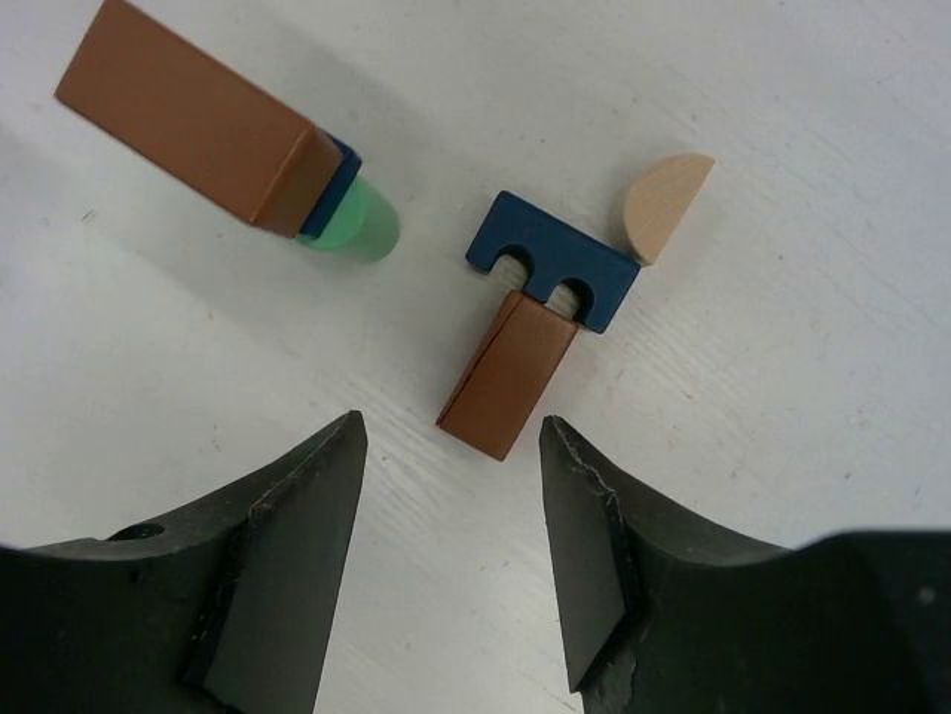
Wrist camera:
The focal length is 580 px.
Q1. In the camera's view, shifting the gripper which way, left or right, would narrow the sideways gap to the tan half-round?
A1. right

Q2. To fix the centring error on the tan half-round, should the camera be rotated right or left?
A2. right

